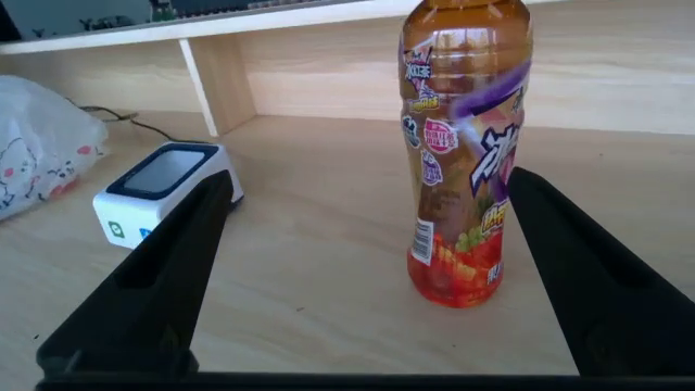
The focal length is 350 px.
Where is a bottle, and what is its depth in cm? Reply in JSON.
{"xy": [467, 163], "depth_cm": 18.2}
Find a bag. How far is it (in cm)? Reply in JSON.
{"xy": [45, 141], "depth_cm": 47.0}
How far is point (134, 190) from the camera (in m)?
0.33
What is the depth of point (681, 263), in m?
0.27
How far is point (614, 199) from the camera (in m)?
0.33
